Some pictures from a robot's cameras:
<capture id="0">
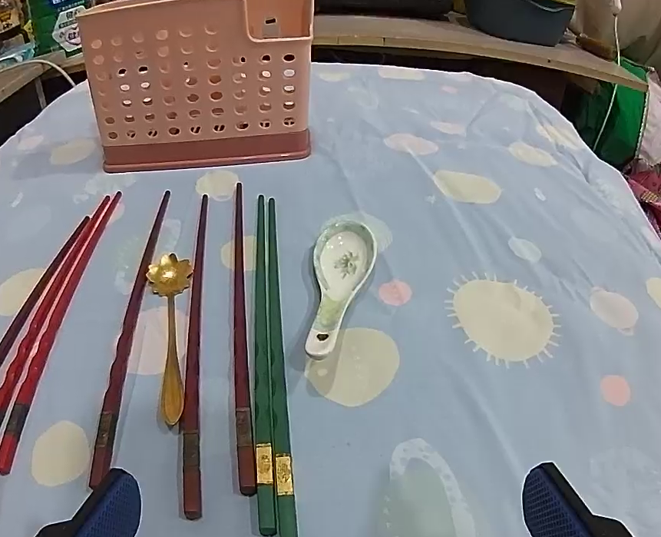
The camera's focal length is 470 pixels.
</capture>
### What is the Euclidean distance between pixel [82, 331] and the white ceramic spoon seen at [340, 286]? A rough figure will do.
My estimate is 6 inches.

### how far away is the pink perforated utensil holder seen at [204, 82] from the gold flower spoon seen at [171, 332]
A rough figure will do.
Roughly 8 inches in a straight line.

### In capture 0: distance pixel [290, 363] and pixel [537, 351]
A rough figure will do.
It comes to 5 inches.

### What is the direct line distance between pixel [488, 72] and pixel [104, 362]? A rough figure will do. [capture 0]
About 31 inches, straight-line.

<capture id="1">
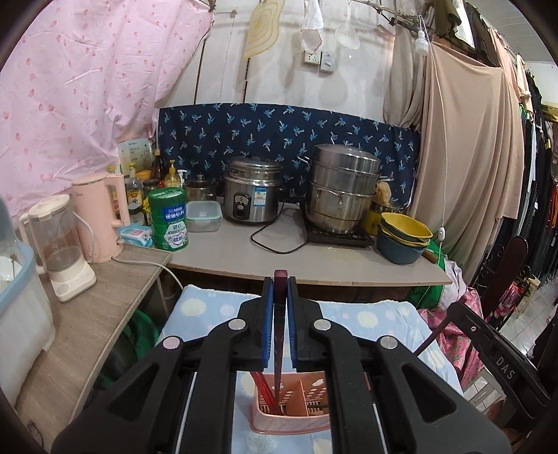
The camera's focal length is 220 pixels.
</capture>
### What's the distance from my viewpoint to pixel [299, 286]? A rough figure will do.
25 inches or so.

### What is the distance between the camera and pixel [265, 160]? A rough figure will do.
Pixel [265, 160] sits about 34 inches away.

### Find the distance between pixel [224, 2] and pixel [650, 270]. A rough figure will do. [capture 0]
About 14 inches.

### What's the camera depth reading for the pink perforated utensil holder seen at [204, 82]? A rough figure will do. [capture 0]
Roughly 13 inches.

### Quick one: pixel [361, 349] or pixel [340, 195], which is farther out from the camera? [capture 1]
Pixel [340, 195] is further away.

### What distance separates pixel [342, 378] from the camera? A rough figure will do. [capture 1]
That's 2 inches.

